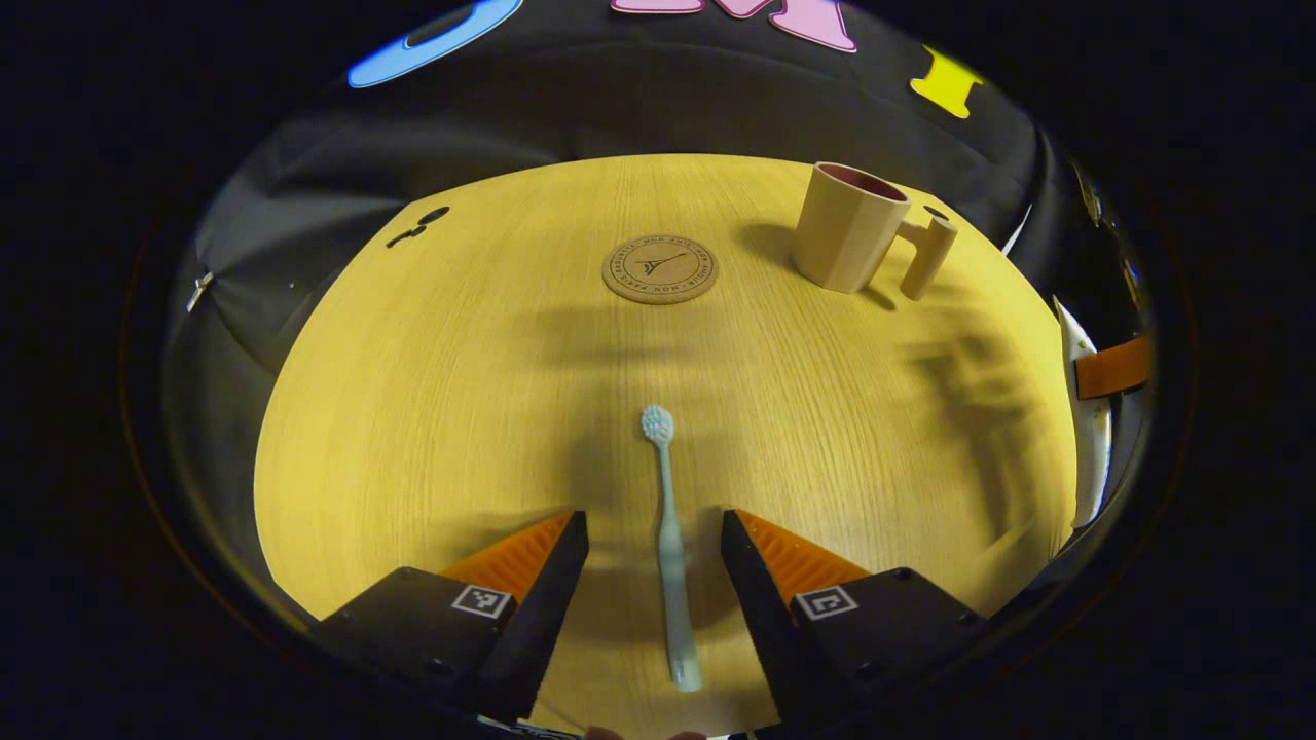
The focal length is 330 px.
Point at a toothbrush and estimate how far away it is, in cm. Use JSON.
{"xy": [669, 545], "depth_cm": 13.6}
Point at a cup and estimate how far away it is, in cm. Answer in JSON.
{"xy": [849, 226], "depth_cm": 17.4}
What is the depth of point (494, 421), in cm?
18.3
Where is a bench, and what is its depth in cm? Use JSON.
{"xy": [432, 391], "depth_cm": 19.5}
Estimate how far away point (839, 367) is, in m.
0.20
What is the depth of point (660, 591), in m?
0.13
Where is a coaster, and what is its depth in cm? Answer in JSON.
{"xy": [659, 269], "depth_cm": 25.2}
